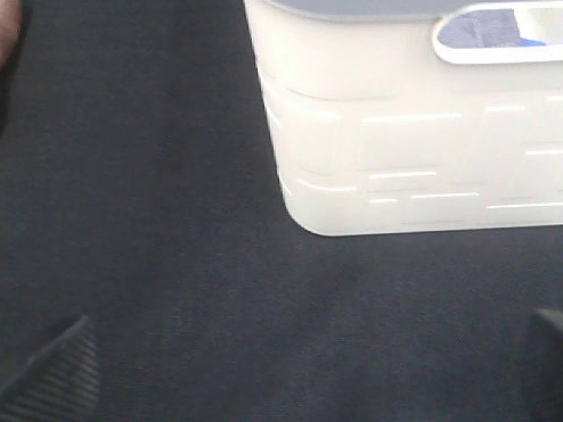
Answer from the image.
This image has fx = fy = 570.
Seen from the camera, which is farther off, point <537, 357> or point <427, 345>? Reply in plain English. Point <427, 345> lies farther out.
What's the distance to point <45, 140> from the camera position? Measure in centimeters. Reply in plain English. Maybe 44cm.
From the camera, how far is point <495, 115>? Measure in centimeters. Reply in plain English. Maybe 28cm.
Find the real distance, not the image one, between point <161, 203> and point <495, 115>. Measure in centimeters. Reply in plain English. My estimate is 24cm.
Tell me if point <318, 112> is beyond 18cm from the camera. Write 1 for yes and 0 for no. 1
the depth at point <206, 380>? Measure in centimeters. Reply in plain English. Looks like 34cm.
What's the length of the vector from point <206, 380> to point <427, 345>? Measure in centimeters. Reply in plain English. roughly 14cm
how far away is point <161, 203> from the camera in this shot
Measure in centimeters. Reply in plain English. I'd estimate 41cm.
